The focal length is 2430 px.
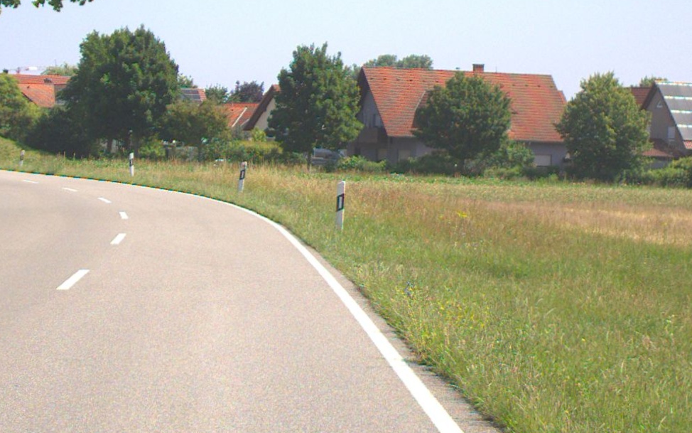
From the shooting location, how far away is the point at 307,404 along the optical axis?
1428cm

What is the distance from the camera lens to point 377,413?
547 inches

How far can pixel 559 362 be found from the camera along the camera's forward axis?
1498 centimetres

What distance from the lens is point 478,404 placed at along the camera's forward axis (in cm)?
1438

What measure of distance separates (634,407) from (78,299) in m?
11.5

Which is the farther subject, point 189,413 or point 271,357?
point 271,357

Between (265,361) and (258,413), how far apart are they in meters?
3.30

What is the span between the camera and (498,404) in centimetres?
1407

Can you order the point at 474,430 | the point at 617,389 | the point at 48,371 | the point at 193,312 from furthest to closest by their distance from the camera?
1. the point at 193,312
2. the point at 48,371
3. the point at 617,389
4. the point at 474,430

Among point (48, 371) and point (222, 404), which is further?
point (48, 371)

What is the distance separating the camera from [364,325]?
20.5 metres

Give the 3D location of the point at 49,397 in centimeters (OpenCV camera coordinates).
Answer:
(-178, 108, 1458)

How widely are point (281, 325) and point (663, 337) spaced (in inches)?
136

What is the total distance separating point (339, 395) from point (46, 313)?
718 centimetres

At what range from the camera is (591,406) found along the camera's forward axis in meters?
12.8

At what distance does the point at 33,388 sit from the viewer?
49.3 feet

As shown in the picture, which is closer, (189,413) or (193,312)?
(189,413)

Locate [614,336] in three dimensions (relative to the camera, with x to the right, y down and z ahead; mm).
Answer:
(2014, 899, 18442)

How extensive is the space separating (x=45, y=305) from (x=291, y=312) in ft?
7.80

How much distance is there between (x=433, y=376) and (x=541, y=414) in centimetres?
340

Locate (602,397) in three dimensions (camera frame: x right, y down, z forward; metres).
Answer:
(1.41, 0.99, 13.49)

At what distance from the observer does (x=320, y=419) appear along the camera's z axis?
13708mm

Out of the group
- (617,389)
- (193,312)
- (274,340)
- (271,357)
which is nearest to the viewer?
(617,389)
